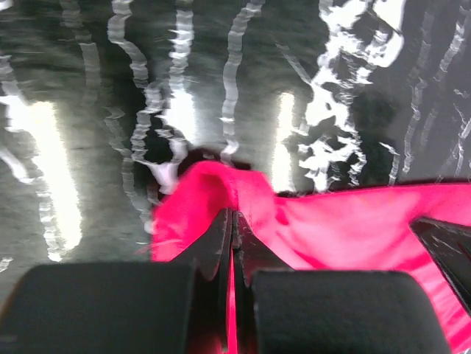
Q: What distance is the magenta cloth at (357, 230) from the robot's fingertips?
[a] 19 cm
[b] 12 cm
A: b
